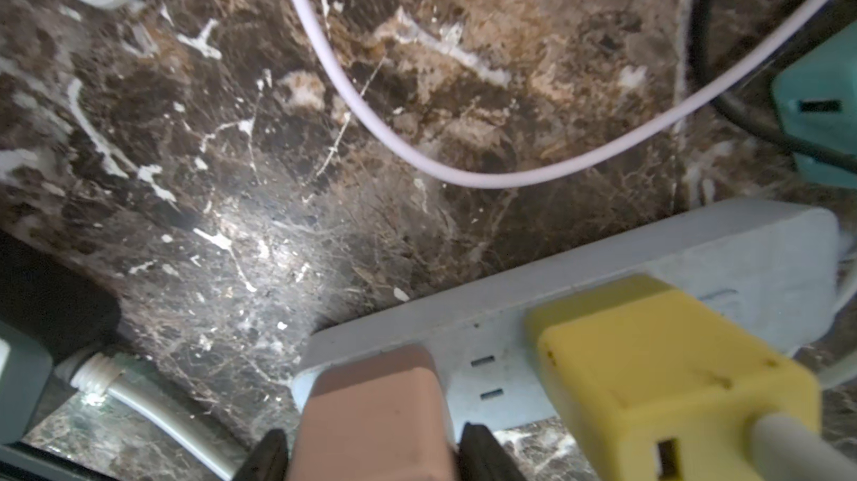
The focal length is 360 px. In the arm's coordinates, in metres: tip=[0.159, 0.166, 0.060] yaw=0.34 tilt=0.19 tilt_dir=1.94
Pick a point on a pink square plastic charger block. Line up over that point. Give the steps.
Pink square plastic charger block: at (364, 405)
Where the gripper would land: (378, 446)
Gap right in the picture ≈ -0.004 m
Gap up in the picture ≈ 0.010 m
Picture right, in the arm's axes = (cos(yaw), sin(yaw)) = (cos(0.34), sin(0.34)) = (0.943, 0.333)
Picture up, in the arm's axes = (-sin(yaw), cos(yaw)) = (-0.333, 0.943)
Move = gap right · picture right + gap up · picture up = -0.004 · (0.943, 0.333) + 0.010 · (-0.333, 0.943) = (-0.007, 0.008) m
Target = tip + move = (0.159, 0.166) + (-0.007, 0.008) = (0.152, 0.174) m
Distance to move = √((-0.007)² + 0.008²) = 0.011 m
Already lined up (within 0.02 m)? 0.011 < 0.02, so yes
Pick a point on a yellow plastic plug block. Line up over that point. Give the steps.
Yellow plastic plug block: at (667, 395)
Where the gripper would land: (378, 446)
Gap right in the picture ≈ 0.057 m
Gap up in the picture ≈ 0.029 m
Picture right, in the arm's axes = (cos(yaw), sin(yaw)) = (cos(0.34), sin(0.34)) = (0.943, 0.333)
Picture up, in the arm's axes = (-sin(yaw), cos(yaw)) = (-0.333, 0.943)
Move = gap right · picture right + gap up · picture up = 0.057 · (0.943, 0.333) + 0.029 · (-0.333, 0.943) = (0.044, 0.046) m
Target = tip + move = (0.159, 0.166) + (0.044, 0.046) = (0.203, 0.212) m
Distance to move = √(0.044² + 0.046²) = 0.064 m
Already lined up (within 0.02 m)? 0.064 ≥ 0.02, so no
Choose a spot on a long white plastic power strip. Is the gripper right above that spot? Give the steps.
Long white plastic power strip: at (492, 335)
Where the gripper would land: (378, 446)
Gap right in the picture ≈ 0.036 m
Gap up in the picture ≈ 0.018 m
Picture right, in the arm's axes = (cos(yaw), sin(yaw)) = (cos(0.34), sin(0.34)) = (0.943, 0.333)
Picture up, in the arm's axes = (-sin(yaw), cos(yaw)) = (-0.333, 0.943)
Move = gap right · picture right + gap up · picture up = 0.036 · (0.943, 0.333) + 0.018 · (-0.333, 0.943) = (0.028, 0.029) m
Target = tip + move = (0.159, 0.166) + (0.028, 0.029) = (0.187, 0.195) m
Distance to move = √(0.028² + 0.029²) = 0.040 m
Lined up (within 0.02 m)? 0.040 ≥ 0.02, so no
